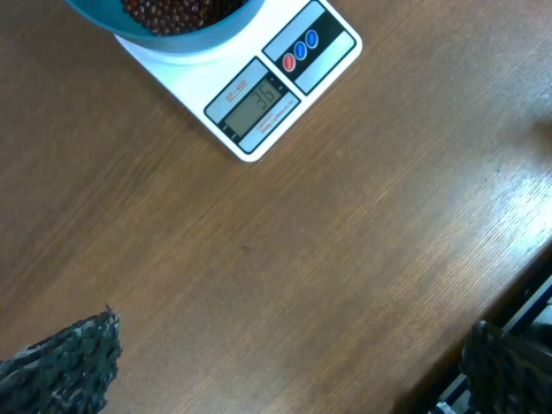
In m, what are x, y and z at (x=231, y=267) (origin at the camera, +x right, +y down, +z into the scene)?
(-0.040, 0.055, 0.345)

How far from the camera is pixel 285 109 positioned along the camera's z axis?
12.99 inches

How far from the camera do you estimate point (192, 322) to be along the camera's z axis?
1.131 ft

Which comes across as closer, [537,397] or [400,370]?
[537,397]

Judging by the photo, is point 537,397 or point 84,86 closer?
point 537,397

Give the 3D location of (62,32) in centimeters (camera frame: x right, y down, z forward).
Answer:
(-19.8, -16.2, 35.7)

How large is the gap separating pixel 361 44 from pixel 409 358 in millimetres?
291

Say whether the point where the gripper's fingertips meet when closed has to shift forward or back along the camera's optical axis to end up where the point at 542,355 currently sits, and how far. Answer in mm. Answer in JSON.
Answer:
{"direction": "back", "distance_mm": 24}

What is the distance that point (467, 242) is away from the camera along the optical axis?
337 mm

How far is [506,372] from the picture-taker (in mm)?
79

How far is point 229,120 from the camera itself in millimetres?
328

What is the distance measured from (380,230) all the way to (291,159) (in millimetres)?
105

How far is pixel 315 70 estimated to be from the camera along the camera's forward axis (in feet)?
1.079

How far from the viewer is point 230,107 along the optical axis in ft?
1.075

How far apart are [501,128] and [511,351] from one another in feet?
1.064

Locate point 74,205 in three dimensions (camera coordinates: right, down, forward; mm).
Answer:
(-184, -2, 352)

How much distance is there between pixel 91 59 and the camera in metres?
0.355

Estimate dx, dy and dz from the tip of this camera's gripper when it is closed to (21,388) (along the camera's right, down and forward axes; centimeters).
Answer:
(-4.8, -0.3, -2.9)

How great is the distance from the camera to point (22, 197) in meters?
0.354

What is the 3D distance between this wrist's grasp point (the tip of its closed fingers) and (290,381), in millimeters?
276

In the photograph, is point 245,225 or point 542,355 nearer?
point 542,355

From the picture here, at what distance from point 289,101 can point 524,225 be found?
24.9 centimetres

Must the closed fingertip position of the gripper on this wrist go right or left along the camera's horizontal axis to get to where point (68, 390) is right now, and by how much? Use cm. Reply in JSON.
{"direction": "left", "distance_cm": 4.8}

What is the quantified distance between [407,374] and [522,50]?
32.5 centimetres

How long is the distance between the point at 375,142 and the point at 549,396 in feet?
0.968
